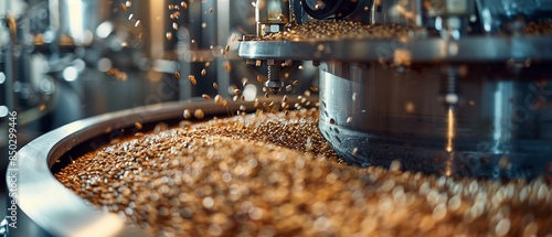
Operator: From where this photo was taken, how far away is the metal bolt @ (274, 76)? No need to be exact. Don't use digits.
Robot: ninety-two centimetres
